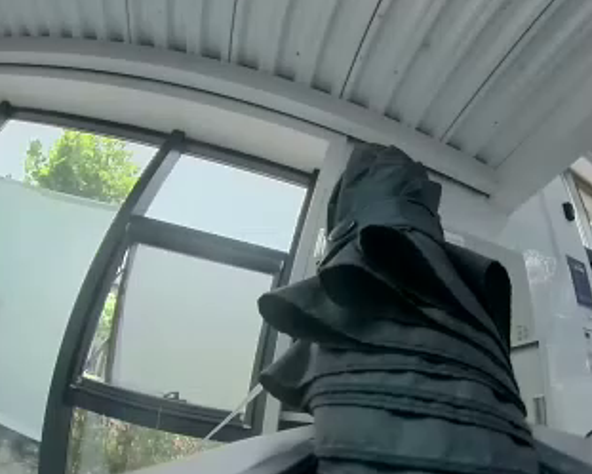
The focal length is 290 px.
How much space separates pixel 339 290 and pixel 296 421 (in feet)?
2.250

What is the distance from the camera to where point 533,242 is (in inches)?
64.80

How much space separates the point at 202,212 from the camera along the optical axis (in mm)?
1763

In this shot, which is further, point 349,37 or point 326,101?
point 326,101

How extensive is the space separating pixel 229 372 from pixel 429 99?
1.881m

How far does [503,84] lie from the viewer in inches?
52.37

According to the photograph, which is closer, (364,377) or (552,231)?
(364,377)

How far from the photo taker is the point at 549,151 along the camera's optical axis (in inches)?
50.07

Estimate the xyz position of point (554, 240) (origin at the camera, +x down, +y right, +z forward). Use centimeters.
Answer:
(-5.0, 205.8, 170.7)

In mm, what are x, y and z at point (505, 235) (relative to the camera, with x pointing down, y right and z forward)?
(-60, 1410, 1627)

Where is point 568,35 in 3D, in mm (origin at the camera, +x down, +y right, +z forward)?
(-1197, 1272, 943)

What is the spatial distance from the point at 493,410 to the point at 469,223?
1873 millimetres

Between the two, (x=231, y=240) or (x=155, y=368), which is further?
(x=231, y=240)

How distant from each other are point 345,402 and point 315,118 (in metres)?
1.826

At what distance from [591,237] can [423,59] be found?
2.904m

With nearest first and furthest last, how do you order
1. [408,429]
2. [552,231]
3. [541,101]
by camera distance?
[408,429]
[541,101]
[552,231]

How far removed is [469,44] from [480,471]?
185.0 centimetres

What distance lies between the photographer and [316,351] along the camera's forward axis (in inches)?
4.05

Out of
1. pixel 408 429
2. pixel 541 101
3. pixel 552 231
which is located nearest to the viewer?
pixel 408 429

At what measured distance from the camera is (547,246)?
165.3 cm

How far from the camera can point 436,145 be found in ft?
5.809

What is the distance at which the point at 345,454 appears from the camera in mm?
73

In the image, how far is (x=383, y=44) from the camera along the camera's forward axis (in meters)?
1.452
